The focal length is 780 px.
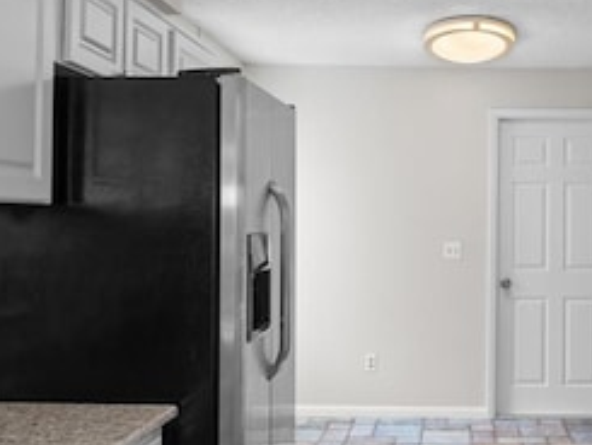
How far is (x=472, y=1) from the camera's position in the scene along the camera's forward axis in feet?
12.3

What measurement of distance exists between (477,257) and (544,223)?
53cm

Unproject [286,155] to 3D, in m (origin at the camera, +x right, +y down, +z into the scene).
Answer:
(-0.02, -0.24, 2.93)

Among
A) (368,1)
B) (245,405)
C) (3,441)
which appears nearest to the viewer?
(3,441)

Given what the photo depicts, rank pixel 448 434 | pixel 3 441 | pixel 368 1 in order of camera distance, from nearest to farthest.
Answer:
pixel 3 441 → pixel 368 1 → pixel 448 434

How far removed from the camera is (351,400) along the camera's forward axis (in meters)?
5.40

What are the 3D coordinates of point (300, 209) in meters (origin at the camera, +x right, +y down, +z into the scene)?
(0.05, -0.09, 5.48)

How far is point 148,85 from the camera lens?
2424mm

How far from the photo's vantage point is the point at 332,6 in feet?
13.1

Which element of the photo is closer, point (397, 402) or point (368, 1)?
point (368, 1)

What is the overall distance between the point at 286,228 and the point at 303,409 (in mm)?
2861

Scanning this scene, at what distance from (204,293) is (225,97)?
0.57m

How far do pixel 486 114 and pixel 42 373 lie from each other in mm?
3617

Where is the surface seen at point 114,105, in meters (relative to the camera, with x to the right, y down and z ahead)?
(-0.51, -0.34, 2.44)

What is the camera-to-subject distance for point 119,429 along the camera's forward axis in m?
2.13

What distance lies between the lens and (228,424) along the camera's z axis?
2.37 m

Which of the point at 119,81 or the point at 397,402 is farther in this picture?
the point at 397,402

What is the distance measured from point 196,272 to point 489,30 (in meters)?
2.31

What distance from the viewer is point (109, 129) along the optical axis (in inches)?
96.2

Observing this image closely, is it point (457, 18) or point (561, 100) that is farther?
point (561, 100)

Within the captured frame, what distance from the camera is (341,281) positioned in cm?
542

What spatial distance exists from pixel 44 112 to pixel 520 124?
366cm

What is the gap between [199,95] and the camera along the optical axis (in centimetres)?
238
